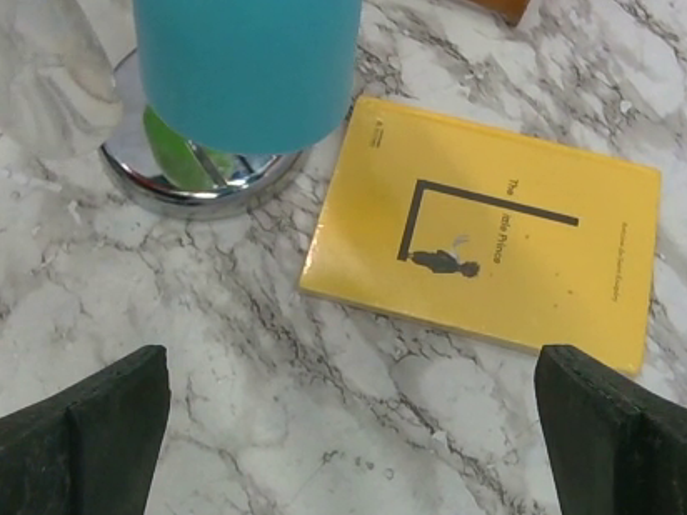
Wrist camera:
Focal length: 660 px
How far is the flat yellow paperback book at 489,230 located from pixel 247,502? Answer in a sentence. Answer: I get 0.220 meters.
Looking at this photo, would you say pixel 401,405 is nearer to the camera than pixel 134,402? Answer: no
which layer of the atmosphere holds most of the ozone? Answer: The stratosphere
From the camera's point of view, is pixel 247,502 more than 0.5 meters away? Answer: no
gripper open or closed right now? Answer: The gripper is open.
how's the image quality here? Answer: Evenly lit, slightly soft
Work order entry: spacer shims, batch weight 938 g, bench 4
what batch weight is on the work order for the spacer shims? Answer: The batch weight is 938 g.
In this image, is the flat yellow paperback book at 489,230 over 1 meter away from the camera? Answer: no
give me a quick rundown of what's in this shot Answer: A yellow book lies on a white and grey marbled surface beside a blue object and a shiny metal round base, with two dark gripper fingers at the bottom corners.
